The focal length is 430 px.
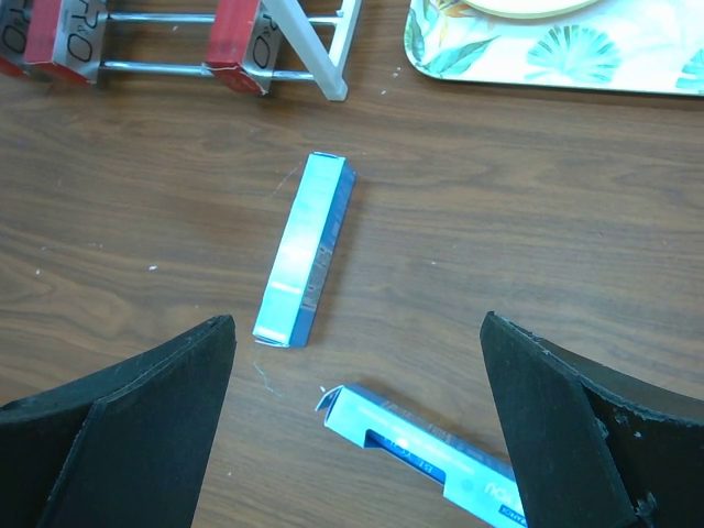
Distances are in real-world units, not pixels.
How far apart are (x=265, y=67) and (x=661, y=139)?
33.2 centimetres

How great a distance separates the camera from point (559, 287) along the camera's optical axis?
1.074 feet

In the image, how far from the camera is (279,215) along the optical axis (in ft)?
1.316

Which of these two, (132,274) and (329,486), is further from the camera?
(132,274)

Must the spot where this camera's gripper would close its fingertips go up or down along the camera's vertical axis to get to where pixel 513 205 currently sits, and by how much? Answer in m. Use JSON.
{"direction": "up", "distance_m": 0.071}

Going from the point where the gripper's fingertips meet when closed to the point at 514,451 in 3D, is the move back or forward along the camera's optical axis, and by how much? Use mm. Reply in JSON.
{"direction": "back", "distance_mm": 30}

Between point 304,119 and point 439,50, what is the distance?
0.454 ft

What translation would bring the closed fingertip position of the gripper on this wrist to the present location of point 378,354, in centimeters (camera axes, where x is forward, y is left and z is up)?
(20.5, -1.6, -5.1)

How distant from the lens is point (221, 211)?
0.419m

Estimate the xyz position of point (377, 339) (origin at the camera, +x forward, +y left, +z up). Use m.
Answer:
(0.357, -0.014, -0.056)

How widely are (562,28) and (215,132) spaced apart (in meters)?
0.333

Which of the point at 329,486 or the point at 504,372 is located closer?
the point at 504,372

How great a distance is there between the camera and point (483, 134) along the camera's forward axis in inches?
14.34

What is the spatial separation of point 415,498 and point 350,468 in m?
0.055

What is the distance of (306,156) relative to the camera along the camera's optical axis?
405 mm

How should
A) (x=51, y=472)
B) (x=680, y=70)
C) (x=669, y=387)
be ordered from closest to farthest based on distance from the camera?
(x=51, y=472) < (x=669, y=387) < (x=680, y=70)

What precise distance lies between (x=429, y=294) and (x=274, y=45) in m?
0.267

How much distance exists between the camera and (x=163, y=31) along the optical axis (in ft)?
1.585

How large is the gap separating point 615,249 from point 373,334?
19.7 centimetres

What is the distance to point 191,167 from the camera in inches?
17.25

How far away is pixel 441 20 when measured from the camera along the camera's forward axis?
15.31 inches

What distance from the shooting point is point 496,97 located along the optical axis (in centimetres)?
36.7

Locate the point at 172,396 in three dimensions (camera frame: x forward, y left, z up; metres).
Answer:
(0.101, 0.044, -0.030)

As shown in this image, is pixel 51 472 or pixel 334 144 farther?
pixel 334 144

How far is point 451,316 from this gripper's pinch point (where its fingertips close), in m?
0.209

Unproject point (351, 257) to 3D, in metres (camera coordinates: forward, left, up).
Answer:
(0.375, 0.008, 0.011)

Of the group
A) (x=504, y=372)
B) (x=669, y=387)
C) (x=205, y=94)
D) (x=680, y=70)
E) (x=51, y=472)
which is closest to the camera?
(x=51, y=472)
